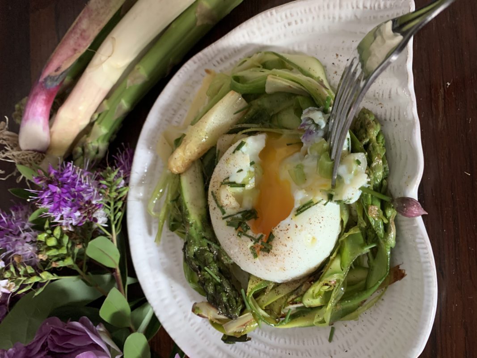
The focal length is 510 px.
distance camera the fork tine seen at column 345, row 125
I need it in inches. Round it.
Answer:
~7 in
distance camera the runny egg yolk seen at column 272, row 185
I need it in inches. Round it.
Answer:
~8 in
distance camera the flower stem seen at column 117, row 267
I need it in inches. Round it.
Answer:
~10 in
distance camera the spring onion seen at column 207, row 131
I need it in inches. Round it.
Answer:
~9 in
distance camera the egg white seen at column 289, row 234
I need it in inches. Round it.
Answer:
~8 in
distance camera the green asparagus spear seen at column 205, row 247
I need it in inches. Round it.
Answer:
~10 in
